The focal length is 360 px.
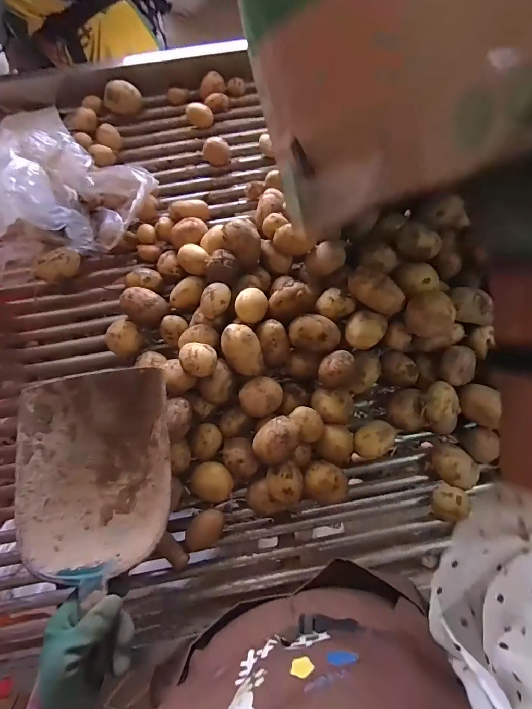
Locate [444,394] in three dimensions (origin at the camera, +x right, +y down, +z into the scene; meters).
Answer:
(0.244, 0.055, 0.494)

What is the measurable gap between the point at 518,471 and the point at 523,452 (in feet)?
0.052

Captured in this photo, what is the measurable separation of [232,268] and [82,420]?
0.300 meters

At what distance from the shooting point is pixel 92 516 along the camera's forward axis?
465 mm

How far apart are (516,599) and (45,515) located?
0.476 m

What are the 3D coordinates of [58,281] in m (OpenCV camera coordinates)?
(-0.345, -0.121, 0.600)

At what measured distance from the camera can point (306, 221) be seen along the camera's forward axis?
11.68 inches

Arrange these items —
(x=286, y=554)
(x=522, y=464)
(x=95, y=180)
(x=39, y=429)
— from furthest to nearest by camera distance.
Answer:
(x=95, y=180) > (x=286, y=554) > (x=39, y=429) > (x=522, y=464)

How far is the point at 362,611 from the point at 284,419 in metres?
0.221

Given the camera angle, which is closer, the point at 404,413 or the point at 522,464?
the point at 522,464

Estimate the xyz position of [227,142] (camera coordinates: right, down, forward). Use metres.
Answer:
(-0.074, -0.406, 0.692)

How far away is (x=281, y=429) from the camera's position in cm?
46.7

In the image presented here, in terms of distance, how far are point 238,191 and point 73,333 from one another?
402 mm

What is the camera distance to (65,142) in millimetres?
599

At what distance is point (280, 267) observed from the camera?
596 mm

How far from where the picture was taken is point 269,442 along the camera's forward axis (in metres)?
0.464

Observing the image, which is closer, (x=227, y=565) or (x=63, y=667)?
(x=63, y=667)

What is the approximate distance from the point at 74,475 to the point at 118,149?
59.4cm

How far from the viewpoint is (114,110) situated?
71.5 centimetres

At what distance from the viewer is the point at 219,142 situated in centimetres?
67.4

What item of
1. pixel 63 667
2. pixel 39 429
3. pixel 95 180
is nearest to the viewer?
pixel 63 667

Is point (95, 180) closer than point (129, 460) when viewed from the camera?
No

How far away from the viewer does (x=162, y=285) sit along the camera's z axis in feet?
1.981
